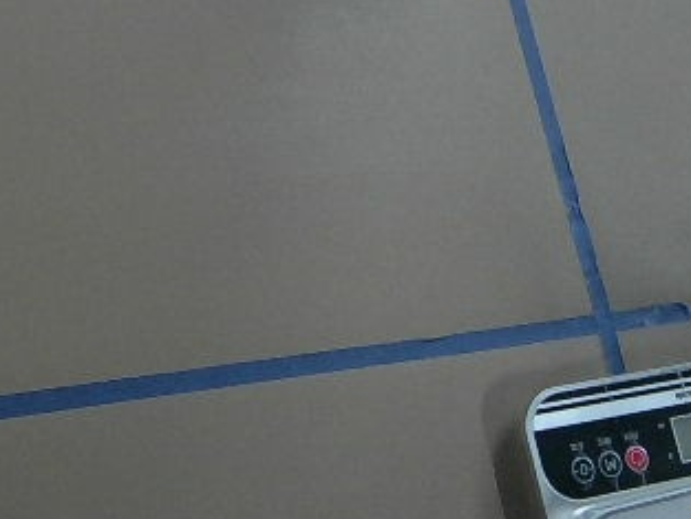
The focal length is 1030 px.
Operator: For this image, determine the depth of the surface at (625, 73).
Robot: ~58.2 centimetres
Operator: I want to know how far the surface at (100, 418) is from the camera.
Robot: ~43.9 centimetres
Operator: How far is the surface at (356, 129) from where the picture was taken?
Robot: ~51.5 centimetres
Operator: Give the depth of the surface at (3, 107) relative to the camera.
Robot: ~45.4 centimetres
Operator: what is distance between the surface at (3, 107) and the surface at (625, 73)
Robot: ~33.6 centimetres
